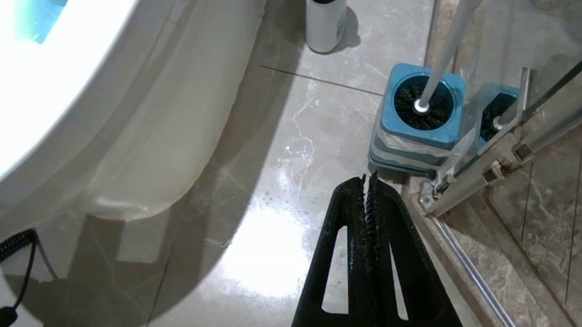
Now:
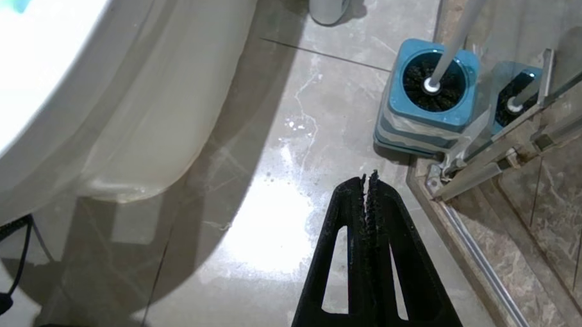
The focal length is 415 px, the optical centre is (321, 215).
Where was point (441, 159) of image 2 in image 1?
[433, 176]
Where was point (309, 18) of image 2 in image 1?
[306, 47]
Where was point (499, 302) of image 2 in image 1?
[493, 316]
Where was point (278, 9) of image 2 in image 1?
[277, 39]
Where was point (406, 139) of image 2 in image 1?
[399, 157]
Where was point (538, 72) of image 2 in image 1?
[519, 91]
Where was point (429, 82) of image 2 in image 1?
[418, 103]
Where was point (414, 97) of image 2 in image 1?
[405, 117]
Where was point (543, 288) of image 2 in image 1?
[536, 301]
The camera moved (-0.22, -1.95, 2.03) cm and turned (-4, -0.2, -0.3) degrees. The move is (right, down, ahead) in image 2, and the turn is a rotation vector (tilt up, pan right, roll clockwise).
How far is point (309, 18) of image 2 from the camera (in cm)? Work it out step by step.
Same point in image 1: (306, 47)
Lens distortion: small
With the camera's turn undone = (306, 47) rotated by (4, 0.2, 0.3) degrees = (308, 12)
Shift in y = 12 - 18 = -6 px, too small to triangulate
Depth by eye ≈ 68.7 cm
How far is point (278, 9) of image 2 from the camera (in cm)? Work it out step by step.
Same point in image 1: (277, 39)
Lens distortion: small
With the camera's turn undone = (277, 39) rotated by (4, 0.2, 0.3) degrees = (278, 4)
Shift in y = 4 - 9 = -5 px, too small to triangulate
Depth by eye ≈ 68.7 cm
